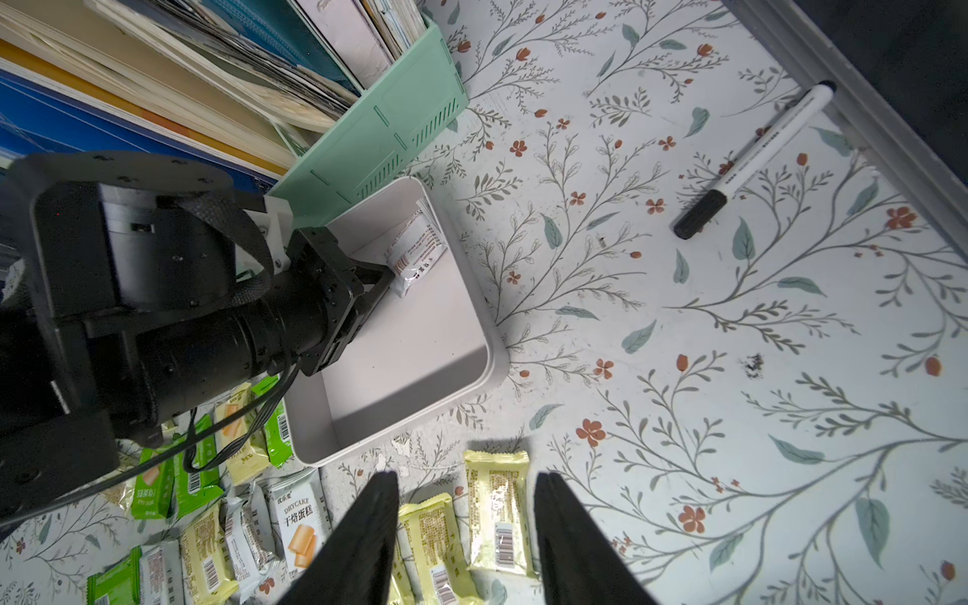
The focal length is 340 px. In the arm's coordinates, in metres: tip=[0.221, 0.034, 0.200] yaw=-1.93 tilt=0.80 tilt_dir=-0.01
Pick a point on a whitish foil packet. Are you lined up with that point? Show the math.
Whitish foil packet: pixel (416, 246)
Going straight down, the gripper lands at: (550, 432)
Gap right in the image ≈ -0.117 m
Gap up in the image ≈ 0.156 m
Image right, in the arm's axes = (cos(yaw), sin(yaw)) = (cos(-1.93), sin(-1.93)) = (-0.352, -0.936)
Image up, in the arm's axes = (-sin(yaw), cos(yaw)) = (0.936, -0.352)
Move = gap right · image right + gap up · image up = -0.117 · (-0.352, -0.936) + 0.156 · (0.936, -0.352) = (0.187, 0.055) m
Goal = tip + move = (0.221, 0.034) + (0.187, 0.055) = (0.408, 0.089) m
Distance to move = √(0.187² + 0.055²) = 0.195 m
Lined up (within 0.02 m)? 0.195 ≥ 0.02, so no
